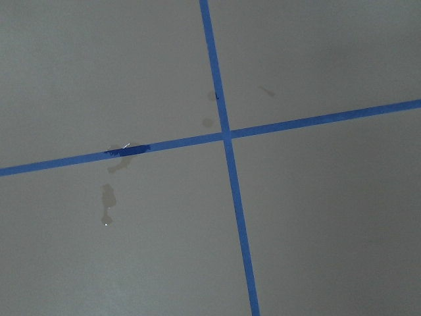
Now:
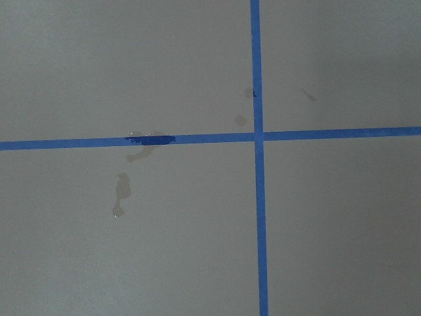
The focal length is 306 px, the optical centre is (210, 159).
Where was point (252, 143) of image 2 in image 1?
[221, 142]
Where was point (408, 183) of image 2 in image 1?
[371, 161]
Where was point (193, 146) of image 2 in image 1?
[167, 151]
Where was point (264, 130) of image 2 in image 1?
[231, 129]
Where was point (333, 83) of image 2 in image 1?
[289, 77]
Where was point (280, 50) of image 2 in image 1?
[235, 52]
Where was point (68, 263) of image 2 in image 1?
[68, 273]
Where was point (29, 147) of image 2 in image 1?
[19, 171]
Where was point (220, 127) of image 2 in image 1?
[189, 131]
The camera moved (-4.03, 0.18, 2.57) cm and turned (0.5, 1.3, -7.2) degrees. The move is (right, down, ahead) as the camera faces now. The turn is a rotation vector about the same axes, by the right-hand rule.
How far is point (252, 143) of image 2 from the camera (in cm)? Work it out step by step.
In image 1: (221, 142)
Lens distortion: small
Without the rotation = (221, 142) rotated by (-0.5, -1.3, 7.2) degrees = (216, 146)
Parallax in x = 216 - 252 = -36 px
Pixels from centre = 216 - 210 = 6 px
Depth = (focal length * move right - pixels from centre * move ahead) / parallax = (306 * (-4.03) - 6 * 2.57) / (-36) = (-1233.18 - 15.42) / (-36) = -1248.6 / (-36) = 34.7 cm
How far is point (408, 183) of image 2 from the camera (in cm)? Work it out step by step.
In image 1: (371, 161)
Lens distortion: small
Without the rotation = (371, 161) rotated by (-0.5, -1.3, 7.2) degrees = (361, 183)
Parallax in x = 361 - 408 = -47 px
Pixels from centre = 361 - 210 = 151 px
Depth = (focal length * move right - pixels from centre * move ahead) / parallax = (306 * (-4.03) - 151 * 2.57) / (-47) = (-1233.18 - 388.07) / (-47) = -1621.25 / (-47) = 34.5 cm
